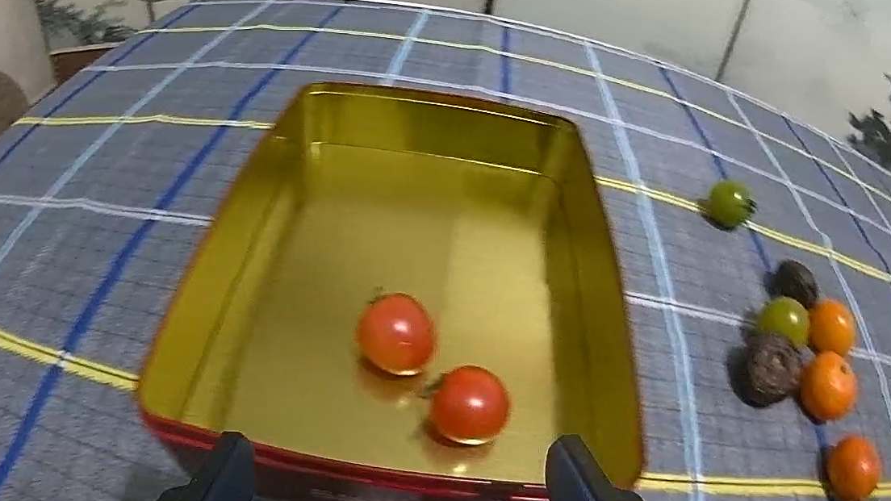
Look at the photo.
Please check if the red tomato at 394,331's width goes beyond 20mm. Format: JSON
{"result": true}

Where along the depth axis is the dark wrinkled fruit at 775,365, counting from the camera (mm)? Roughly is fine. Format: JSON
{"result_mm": 207}

